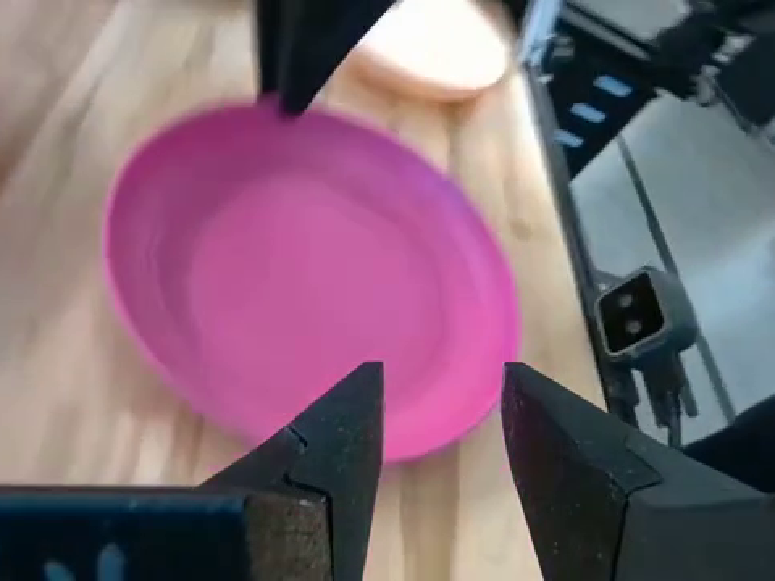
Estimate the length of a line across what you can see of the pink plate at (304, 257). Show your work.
Physical size ≈ 18.6 cm
Edge pixels: (105, 252), (516, 307)
Size in the image = √((516 - 105)² + (307 - 252)²) = 415 px
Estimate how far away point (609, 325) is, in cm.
32.0
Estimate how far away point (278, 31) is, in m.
0.26
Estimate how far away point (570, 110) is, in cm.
66.1
